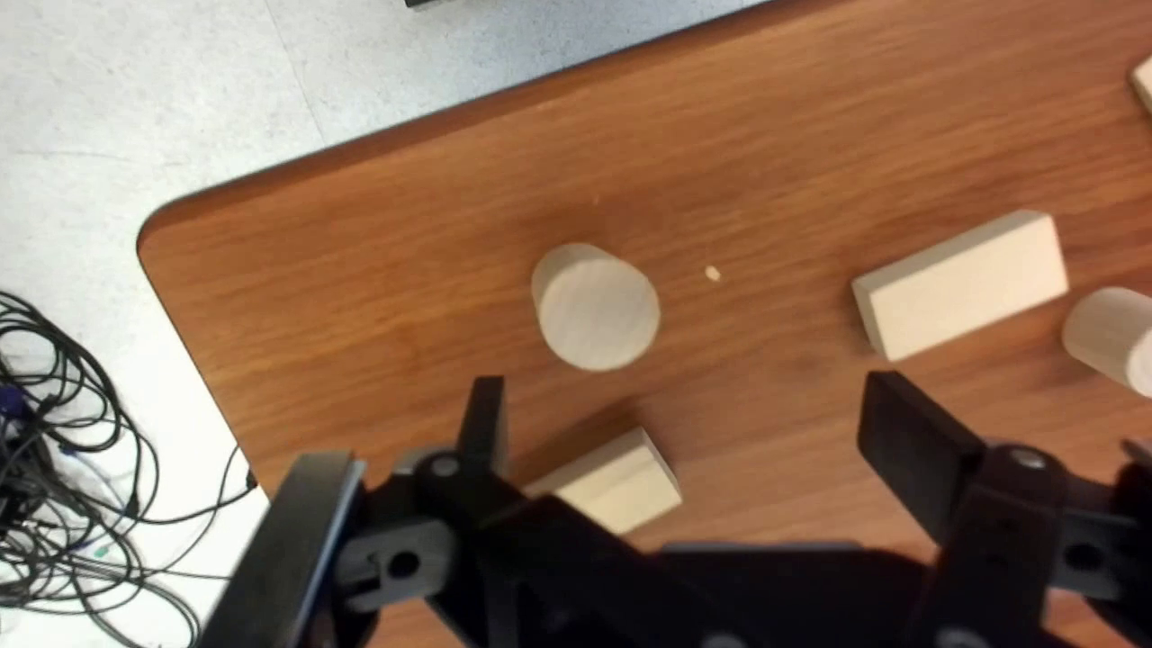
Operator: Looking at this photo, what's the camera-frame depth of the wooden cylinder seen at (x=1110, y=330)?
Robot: 0.221 m
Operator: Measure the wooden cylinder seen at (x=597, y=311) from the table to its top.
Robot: 0.034 m
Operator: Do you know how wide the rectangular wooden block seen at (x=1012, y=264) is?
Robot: 0.031 m
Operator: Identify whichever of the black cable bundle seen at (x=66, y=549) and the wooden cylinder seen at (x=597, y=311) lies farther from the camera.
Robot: The black cable bundle
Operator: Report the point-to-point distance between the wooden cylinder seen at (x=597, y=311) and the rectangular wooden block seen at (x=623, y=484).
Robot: 0.078 m
